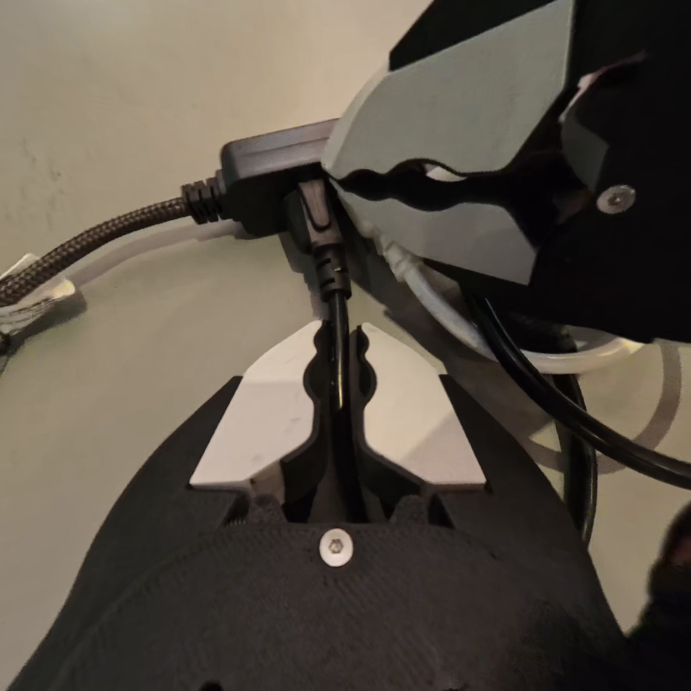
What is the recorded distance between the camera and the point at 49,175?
169 millimetres

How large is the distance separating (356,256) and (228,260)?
70 mm

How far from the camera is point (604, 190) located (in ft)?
0.199

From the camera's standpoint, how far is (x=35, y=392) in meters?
0.141

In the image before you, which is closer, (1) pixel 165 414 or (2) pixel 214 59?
(1) pixel 165 414

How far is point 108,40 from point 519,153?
284 mm

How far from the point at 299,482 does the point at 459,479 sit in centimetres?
3.7

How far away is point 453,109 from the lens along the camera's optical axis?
0.071 meters

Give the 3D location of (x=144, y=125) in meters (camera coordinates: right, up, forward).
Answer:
(-0.124, 0.136, 0.179)

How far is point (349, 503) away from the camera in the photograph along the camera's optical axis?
0.423 feet

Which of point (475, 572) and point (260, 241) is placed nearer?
point (475, 572)

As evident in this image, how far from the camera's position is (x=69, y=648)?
43mm

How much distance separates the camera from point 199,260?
158mm

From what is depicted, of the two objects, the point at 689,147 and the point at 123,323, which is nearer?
the point at 689,147

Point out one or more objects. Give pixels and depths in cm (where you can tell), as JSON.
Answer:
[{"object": "white cord", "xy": [422, 288]}, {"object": "power strip", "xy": [269, 157], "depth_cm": 12.6}, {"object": "thicker black cord", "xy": [560, 407]}, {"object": "thin black cord", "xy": [338, 358]}, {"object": "pale table", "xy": [112, 93], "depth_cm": 18.4}]

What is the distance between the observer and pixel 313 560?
48 mm

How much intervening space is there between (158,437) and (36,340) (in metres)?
0.083

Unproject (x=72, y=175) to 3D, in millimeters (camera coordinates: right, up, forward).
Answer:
(-160, 99, 169)
